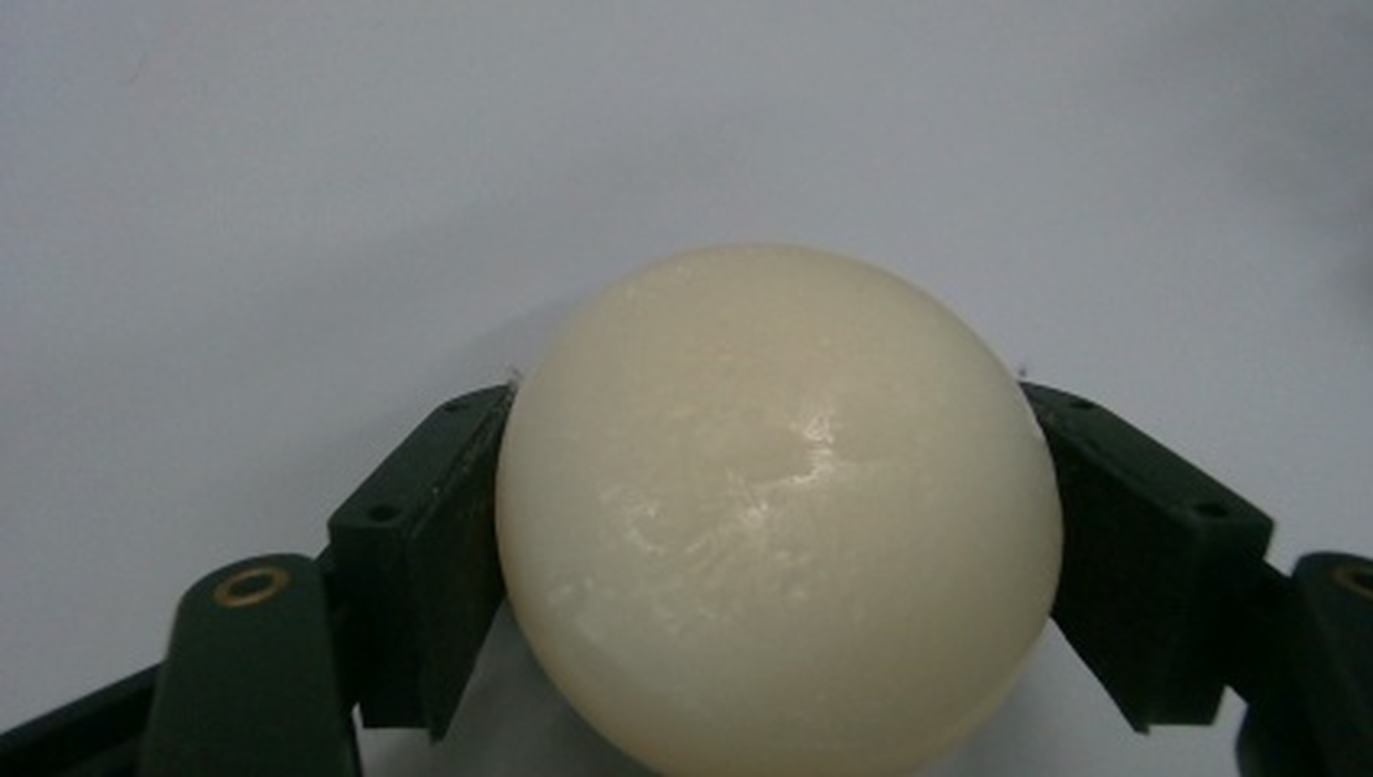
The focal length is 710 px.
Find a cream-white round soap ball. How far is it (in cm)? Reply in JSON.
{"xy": [778, 526], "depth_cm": 6.7}
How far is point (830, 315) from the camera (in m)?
0.079
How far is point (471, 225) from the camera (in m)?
0.131
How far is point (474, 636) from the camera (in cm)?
8.1
